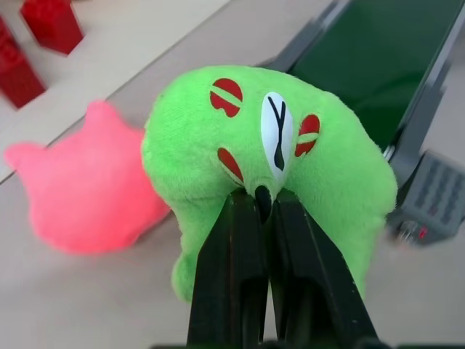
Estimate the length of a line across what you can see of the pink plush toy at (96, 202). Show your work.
Actual span ~ 7.7 cm
Endpoints: (70, 135), (115, 249)
Span in pixels = sqrt((115 - 70)**2 + (249 - 135)**2) = 123 px
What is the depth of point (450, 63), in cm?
21.2
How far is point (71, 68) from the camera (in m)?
0.264
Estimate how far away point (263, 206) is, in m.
0.091
